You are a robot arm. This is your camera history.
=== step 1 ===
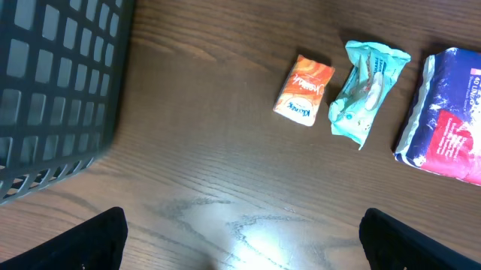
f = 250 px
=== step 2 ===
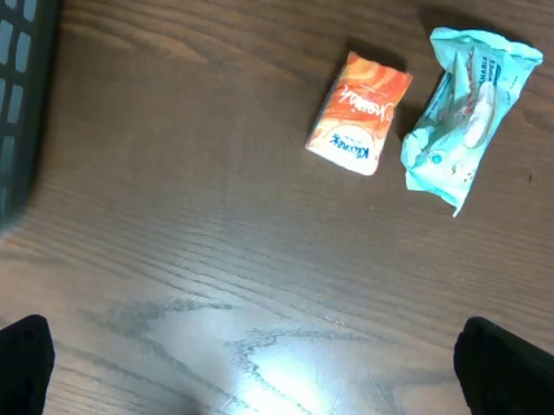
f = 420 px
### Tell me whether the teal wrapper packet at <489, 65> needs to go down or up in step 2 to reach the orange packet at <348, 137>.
Down.

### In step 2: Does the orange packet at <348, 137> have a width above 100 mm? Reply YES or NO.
NO.

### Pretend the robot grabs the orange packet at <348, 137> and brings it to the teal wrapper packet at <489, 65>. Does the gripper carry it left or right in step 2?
Right.

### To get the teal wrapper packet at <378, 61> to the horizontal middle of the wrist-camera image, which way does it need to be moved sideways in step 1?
Left.

